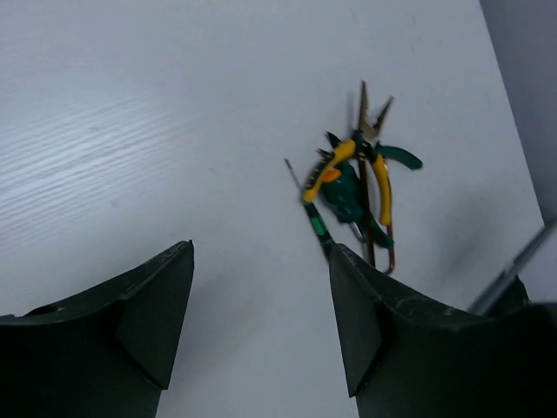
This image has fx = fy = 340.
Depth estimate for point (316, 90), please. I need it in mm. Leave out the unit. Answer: 379
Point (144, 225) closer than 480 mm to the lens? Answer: Yes
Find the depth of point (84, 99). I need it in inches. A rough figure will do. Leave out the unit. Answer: 11
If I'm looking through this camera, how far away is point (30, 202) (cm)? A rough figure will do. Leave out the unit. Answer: 25
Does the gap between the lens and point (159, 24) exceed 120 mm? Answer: Yes
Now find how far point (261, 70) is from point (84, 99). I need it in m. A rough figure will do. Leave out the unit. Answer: 0.17
